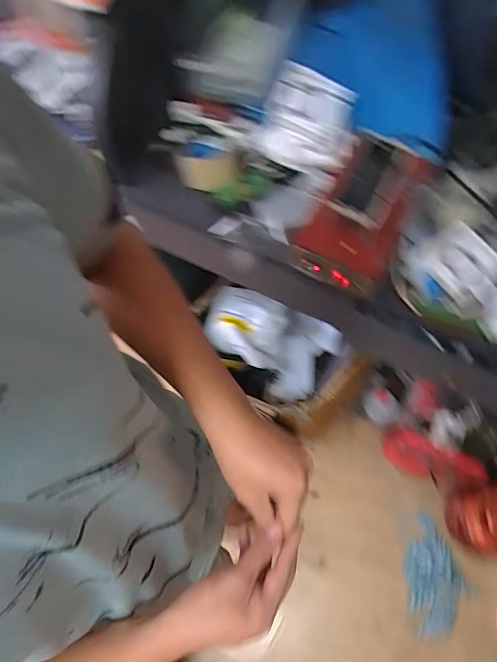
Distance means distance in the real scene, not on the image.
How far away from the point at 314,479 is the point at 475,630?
2.405ft

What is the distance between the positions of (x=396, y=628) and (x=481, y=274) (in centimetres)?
108.2

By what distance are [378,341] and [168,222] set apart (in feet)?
1.519

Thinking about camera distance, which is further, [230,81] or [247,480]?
[230,81]

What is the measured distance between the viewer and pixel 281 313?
1.285 meters

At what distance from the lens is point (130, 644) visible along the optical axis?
12.50 inches

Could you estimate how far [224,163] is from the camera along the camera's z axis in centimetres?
85.4

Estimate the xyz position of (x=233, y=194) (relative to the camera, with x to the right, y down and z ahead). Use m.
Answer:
(-0.014, -0.235, 0.875)

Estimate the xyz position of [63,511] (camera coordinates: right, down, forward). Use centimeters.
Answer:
(-11.0, 11.3, 24.6)

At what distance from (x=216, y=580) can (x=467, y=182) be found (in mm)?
776

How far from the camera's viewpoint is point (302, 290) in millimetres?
826

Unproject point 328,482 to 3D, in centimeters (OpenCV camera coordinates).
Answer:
(28.7, 54.2, 131.6)

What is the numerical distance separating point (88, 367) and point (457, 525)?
126.5cm

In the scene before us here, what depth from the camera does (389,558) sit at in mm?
1148

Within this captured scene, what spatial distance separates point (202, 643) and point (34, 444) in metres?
0.242

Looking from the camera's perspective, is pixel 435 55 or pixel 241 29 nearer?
pixel 435 55

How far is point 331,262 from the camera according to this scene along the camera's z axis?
0.737 meters

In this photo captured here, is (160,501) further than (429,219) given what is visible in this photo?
No

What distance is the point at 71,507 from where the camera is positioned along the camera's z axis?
25.0cm

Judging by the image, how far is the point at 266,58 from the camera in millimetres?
948

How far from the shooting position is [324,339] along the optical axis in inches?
53.32

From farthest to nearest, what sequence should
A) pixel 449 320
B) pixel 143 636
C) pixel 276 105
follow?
pixel 276 105, pixel 449 320, pixel 143 636

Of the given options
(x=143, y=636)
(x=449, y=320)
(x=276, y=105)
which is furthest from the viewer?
(x=276, y=105)
